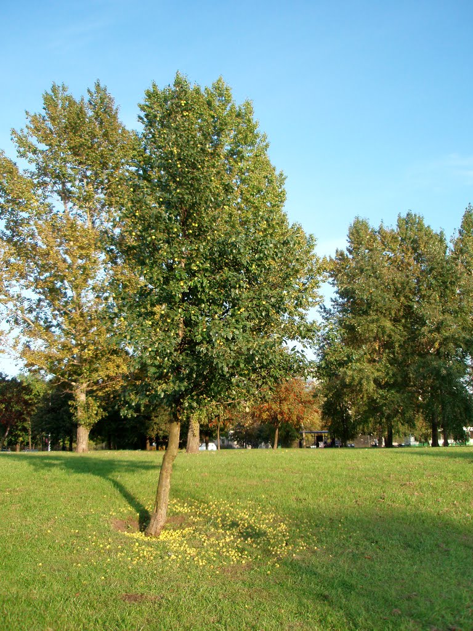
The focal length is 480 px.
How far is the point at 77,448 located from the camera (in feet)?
86.4

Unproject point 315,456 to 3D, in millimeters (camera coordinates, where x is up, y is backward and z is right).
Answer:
(-6528, -22219, 3671)

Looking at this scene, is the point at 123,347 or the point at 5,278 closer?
the point at 123,347

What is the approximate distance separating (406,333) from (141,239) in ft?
89.5

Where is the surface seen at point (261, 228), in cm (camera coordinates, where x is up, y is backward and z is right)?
(198, -1096, 57)

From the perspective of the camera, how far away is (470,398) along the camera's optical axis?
106 ft

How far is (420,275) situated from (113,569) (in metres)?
32.4

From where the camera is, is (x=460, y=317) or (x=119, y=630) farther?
(x=460, y=317)

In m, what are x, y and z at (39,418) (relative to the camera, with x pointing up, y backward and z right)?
(-12.57, -58.72, -24.12)

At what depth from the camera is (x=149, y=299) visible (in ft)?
32.7

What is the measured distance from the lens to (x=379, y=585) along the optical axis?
23.3ft

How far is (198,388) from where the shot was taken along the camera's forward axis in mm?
10359

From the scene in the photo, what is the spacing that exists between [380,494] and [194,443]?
20.1m

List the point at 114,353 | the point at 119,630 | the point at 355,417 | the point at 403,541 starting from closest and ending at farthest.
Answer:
the point at 119,630
the point at 403,541
the point at 114,353
the point at 355,417

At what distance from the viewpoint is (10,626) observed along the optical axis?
5.63 m

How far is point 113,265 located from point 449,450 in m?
19.2

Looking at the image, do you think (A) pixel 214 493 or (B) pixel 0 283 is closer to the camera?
(A) pixel 214 493

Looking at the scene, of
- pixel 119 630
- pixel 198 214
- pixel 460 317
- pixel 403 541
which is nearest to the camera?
pixel 119 630

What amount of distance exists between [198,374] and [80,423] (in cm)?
1548

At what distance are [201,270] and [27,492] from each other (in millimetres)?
8580

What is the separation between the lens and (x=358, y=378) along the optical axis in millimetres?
31953

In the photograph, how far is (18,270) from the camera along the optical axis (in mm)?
21531

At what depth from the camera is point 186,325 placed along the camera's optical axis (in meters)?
10.7
